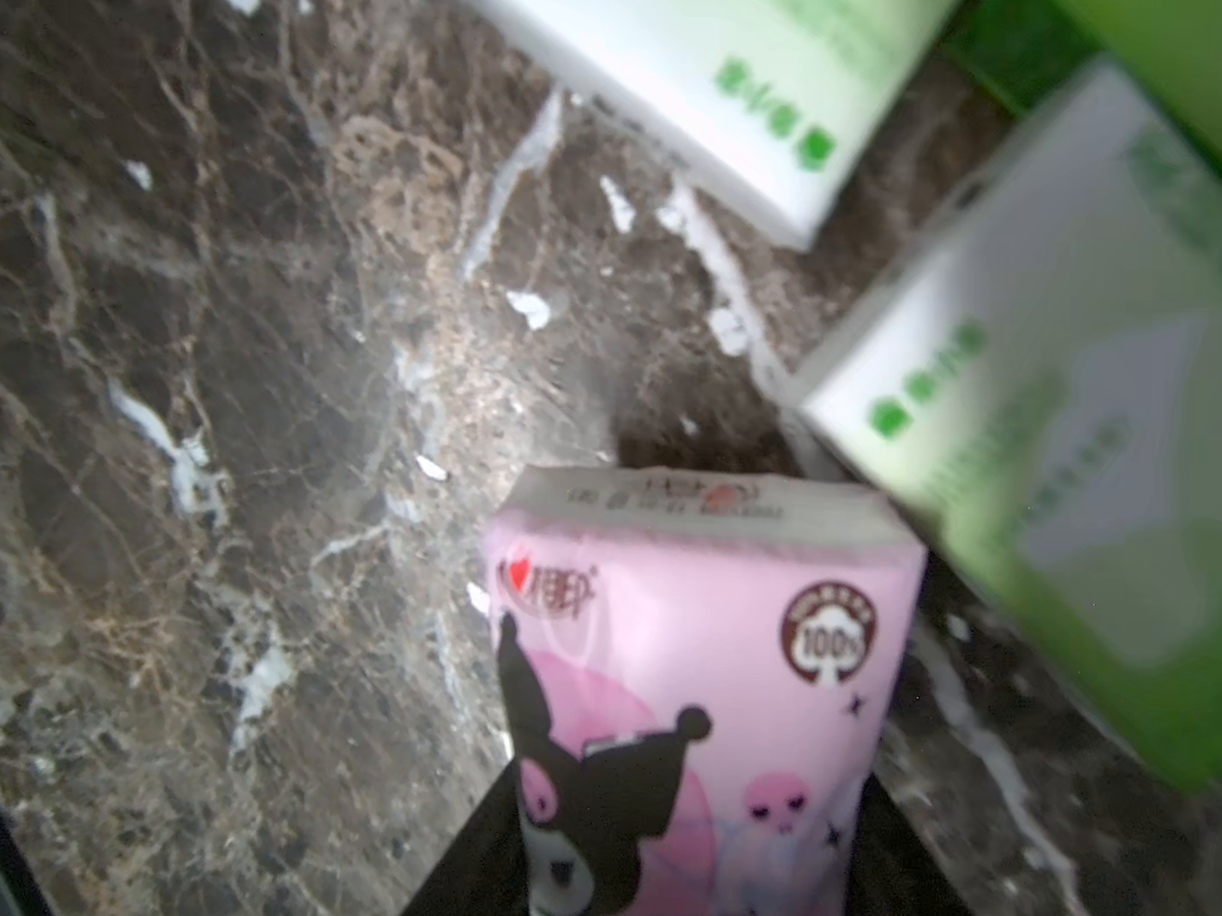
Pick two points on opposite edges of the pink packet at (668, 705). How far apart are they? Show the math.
True span ≈ 4.5 cm
Edges: (504, 704), (887, 707)
Apparent span = √((887 − 504)² + (707 − 704)²) = 383 px
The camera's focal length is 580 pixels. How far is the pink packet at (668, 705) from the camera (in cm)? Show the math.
Distance from the camera = focal length × true span / apparent span = 580 × 4.5 / 383 = 6.8 cm
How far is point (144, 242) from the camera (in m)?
0.109
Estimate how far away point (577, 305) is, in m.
0.103
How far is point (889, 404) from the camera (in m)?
0.074
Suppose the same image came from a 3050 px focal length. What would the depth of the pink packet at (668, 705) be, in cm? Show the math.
Distance from the camera = focal length × true span / apparent span = 3050 × 4.5 / 383 = 35.8 cm
